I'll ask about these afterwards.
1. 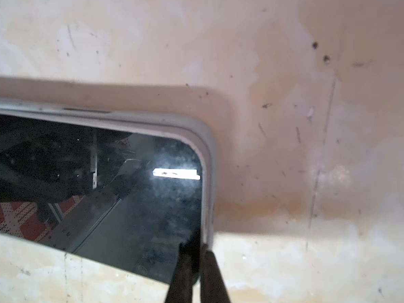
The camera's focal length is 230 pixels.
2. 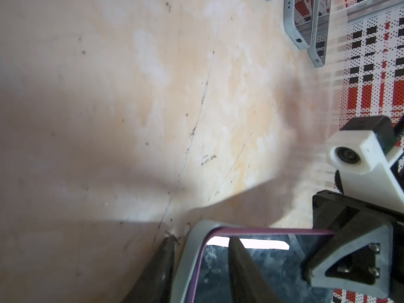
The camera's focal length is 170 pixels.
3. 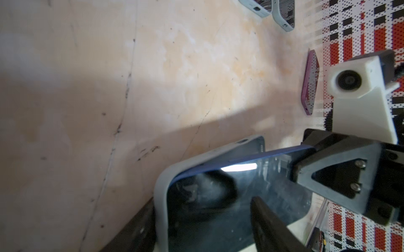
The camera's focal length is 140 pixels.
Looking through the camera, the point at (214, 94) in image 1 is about 83 mm away.
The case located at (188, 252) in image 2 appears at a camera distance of 103 mm.
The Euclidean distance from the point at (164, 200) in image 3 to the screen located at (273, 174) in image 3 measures 90 mm.
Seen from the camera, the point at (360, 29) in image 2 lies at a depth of 556 mm.
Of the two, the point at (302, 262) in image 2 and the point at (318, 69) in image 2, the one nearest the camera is the point at (302, 262) in image 2.
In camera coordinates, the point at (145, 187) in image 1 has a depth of 94 mm.
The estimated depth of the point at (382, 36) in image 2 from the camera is 519 mm.
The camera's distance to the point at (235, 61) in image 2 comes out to 131 mm.
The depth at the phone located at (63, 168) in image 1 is 100 mm.
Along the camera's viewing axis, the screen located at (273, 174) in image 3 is 120 mm out.
